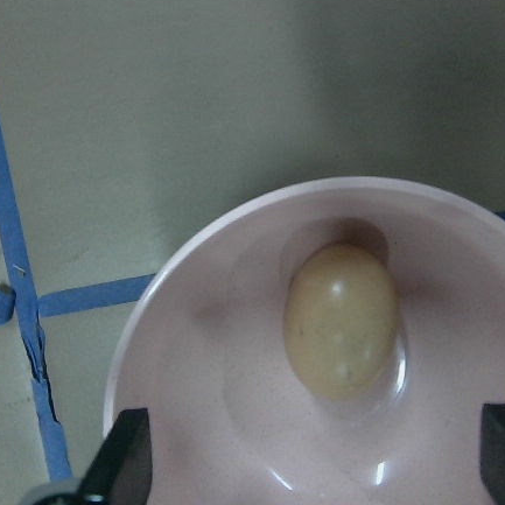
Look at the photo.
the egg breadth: 0.04 m.
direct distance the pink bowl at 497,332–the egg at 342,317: 0.05 m.
